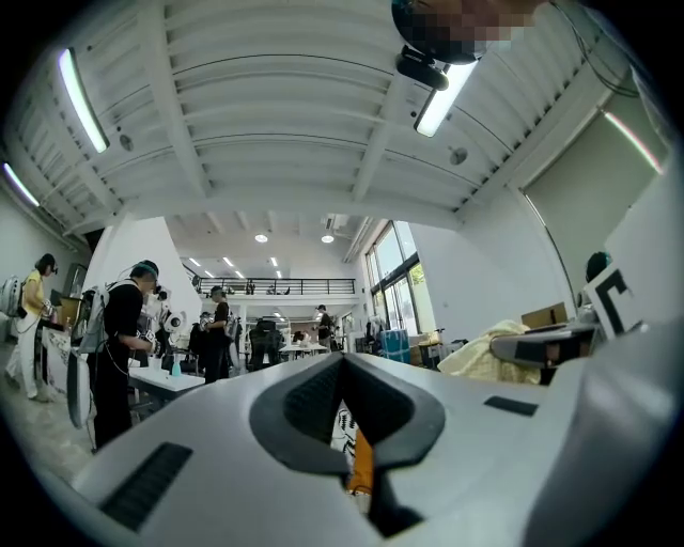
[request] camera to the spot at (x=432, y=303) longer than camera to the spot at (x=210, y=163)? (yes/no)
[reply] yes
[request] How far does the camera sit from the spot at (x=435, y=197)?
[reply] I'd say 216 cm.
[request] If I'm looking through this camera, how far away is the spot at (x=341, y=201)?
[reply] I'd say 194 cm.
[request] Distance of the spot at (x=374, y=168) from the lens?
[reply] The camera is 153 cm from the spot at (x=374, y=168).
